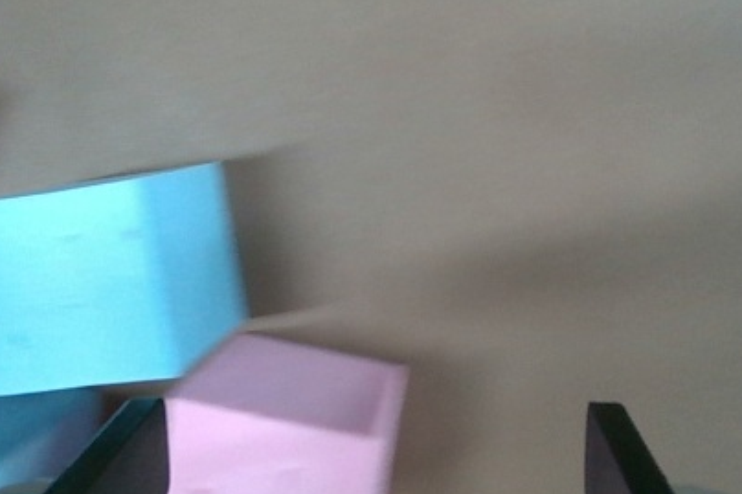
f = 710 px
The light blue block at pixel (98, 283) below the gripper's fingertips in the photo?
no

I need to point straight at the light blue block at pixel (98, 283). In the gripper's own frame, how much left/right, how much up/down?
8.4 centimetres left, then 2.6 centimetres up

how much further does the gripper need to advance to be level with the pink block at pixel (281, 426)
4.1 centimetres

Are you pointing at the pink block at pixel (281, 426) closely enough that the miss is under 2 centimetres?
no

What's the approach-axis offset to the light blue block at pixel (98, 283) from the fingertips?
4.5 centimetres

